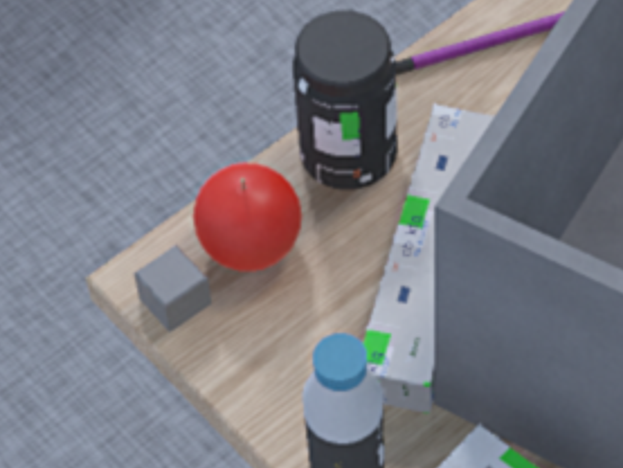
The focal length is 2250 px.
[request] distance from camera to the cube at [172, 289]?
[reply] I'd say 4.6 ft.
[request] distance from camera to pixel [142, 241]?
[reply] I'd say 4.8 ft.
[request] distance from camera to the bottle at [345, 424]?
[reply] I'd say 4.1 ft.
[request] distance from camera to pixel [12, 205]?
[reply] I'd say 7.8 ft.
[request] distance from camera to pixel [453, 464]?
[reply] I'd say 4.2 ft.
[request] distance from camera to pixel [383, 75]?
[reply] I'd say 4.6 ft.
